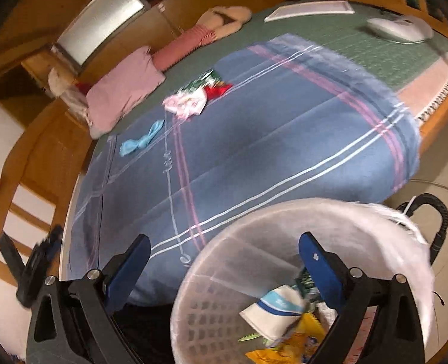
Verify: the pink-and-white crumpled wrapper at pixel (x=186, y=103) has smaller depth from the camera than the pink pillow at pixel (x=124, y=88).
yes
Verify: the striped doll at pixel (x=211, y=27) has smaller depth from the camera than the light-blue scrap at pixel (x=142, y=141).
no
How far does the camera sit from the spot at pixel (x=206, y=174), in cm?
31.2 centimeters
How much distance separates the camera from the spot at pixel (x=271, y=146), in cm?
27.5 centimeters
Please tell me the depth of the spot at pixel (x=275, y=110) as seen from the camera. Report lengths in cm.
31.0 centimeters
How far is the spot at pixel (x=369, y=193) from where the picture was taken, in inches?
7.9 inches
